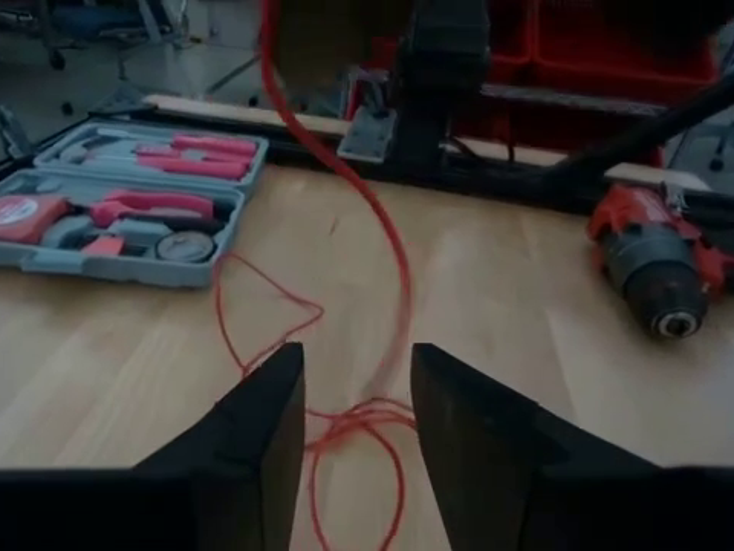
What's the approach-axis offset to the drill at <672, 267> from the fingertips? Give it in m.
About 0.230 meters
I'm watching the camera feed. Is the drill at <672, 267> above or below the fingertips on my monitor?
Above
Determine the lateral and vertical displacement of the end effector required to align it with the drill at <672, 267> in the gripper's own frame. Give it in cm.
Right 24.0 centimeters, then down 5.3 centimeters
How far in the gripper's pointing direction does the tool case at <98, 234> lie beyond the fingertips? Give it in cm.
About 27.1 centimeters
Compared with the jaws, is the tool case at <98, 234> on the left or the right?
Left
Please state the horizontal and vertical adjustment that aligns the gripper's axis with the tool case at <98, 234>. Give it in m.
Left 0.176 meters, then down 0.042 meters
